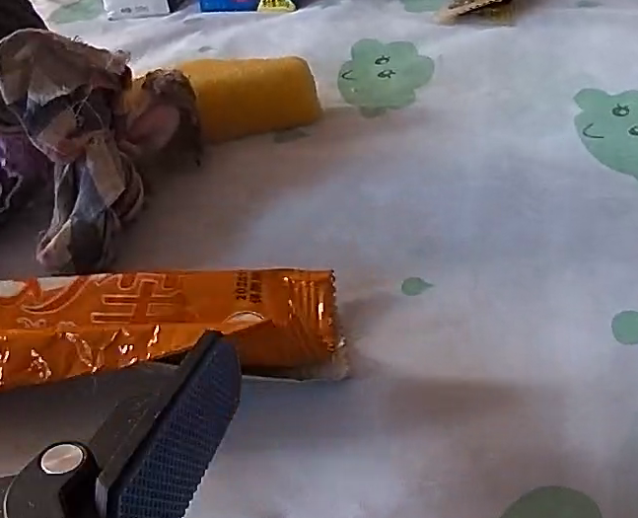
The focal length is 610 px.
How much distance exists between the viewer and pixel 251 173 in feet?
0.756

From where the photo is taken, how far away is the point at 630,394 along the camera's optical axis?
12.8 cm

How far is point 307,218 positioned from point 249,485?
0.098 meters

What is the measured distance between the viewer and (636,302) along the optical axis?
14.7 centimetres

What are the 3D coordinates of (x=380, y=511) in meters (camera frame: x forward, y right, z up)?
(0.123, 0.011, -0.055)

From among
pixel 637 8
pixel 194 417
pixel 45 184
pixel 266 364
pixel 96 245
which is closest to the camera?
pixel 194 417

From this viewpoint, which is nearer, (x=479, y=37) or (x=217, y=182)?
(x=217, y=182)

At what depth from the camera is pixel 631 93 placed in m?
0.218

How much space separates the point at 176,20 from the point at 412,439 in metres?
0.330

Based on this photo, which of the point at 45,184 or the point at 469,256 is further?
the point at 45,184

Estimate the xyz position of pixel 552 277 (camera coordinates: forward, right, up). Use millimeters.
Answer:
(161, 65, -6)

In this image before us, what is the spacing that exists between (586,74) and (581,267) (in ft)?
0.384

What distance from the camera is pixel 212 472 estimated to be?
139 millimetres

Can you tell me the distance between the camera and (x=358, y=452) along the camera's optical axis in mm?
136

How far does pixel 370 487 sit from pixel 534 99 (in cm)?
17.2

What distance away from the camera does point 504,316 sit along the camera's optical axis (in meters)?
0.156

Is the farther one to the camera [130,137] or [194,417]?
[130,137]

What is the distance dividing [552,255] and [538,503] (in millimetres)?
78

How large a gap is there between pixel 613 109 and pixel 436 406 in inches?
5.81

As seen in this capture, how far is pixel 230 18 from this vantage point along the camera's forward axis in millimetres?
350

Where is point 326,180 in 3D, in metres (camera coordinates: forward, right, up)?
(0.220, 0.003, 0.028)

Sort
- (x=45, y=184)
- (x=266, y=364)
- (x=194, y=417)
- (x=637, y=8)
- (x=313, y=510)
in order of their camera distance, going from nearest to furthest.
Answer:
(x=194, y=417) < (x=313, y=510) < (x=266, y=364) < (x=45, y=184) < (x=637, y=8)

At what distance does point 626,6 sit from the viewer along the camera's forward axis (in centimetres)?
27.2
